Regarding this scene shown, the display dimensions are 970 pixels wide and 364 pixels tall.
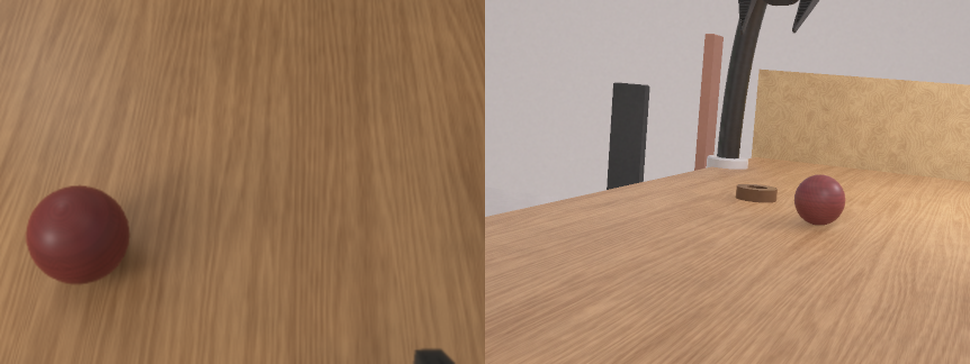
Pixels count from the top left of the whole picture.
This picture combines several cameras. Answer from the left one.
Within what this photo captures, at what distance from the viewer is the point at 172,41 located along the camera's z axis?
52.4cm

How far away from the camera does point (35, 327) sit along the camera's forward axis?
375mm

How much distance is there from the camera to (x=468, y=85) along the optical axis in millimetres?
458

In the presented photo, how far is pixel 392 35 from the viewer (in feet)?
1.640

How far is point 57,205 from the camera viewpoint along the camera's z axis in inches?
13.73

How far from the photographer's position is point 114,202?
370mm
